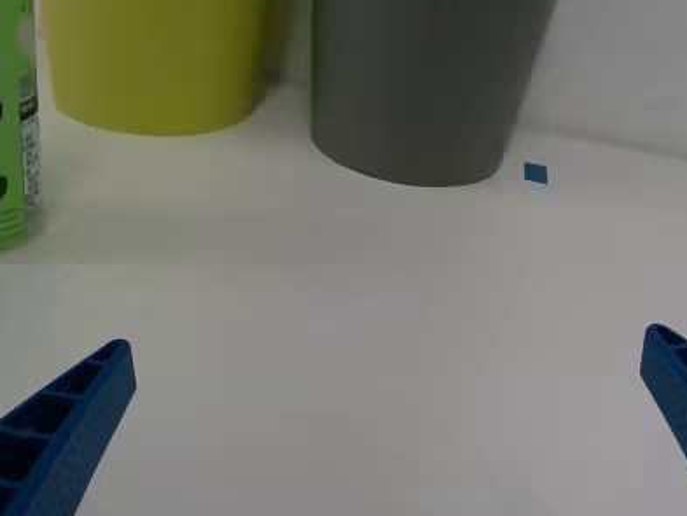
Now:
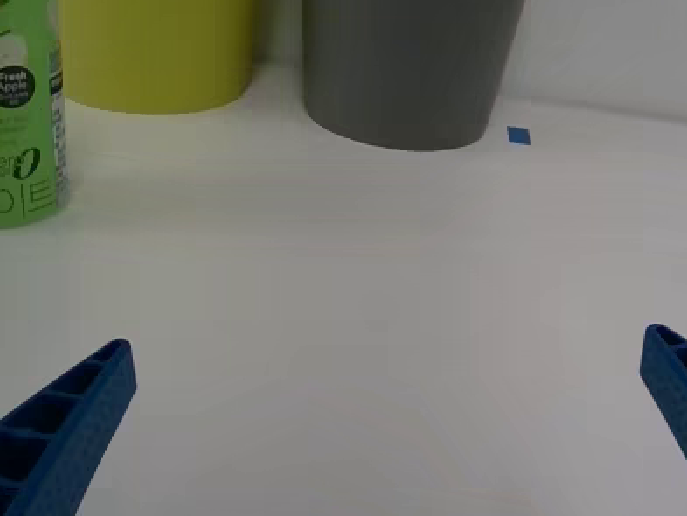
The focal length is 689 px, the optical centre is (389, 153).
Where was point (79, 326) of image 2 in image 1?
[24, 377]
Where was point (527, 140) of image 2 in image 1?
[543, 178]
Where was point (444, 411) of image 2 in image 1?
[413, 504]
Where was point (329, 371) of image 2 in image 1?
[289, 446]
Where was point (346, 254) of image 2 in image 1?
[330, 304]
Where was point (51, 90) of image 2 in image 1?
[21, 115]
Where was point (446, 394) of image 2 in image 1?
[417, 482]
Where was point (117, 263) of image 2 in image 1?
[80, 304]
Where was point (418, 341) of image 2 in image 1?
[394, 414]
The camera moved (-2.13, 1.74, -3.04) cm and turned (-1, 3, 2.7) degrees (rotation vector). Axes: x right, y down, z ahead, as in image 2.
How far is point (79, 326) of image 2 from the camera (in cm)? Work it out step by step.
In image 1: (24, 377)
Lens distortion: small
Without the rotation = (24, 377) rotated by (1, -3, -2.7) degrees = (-10, 388)
Shift in x = -10 - 79 = -89 px
Pixels from centre = -10 - 389 = -399 px
Depth = (focal length · move right - pixels from centre · move ahead) / shift = (689 · (-2.13) - (-399) · (-3.04)) / (-89) = (-1467.57 - 1212.96) / (-89) = -2680.53 / (-89) = 30.1 cm
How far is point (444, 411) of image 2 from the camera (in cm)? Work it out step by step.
In image 1: (413, 504)
Lens distortion: small
Without the rotation = (413, 504) rotated by (1, -3, -2.7) degrees = (393, 488)
Shift in y = 488 - 411 = 77 px
Pixels from centre = 488 - 153 = 335 px
Depth = (focal length · move down - pixels from centre · move ahead) / shift = (689 · 1.74 - 335 · (-3.04)) / 77 = (1198.86 - (-1018.4)) / 77 = 2217.26 / 77 = 28.8 cm
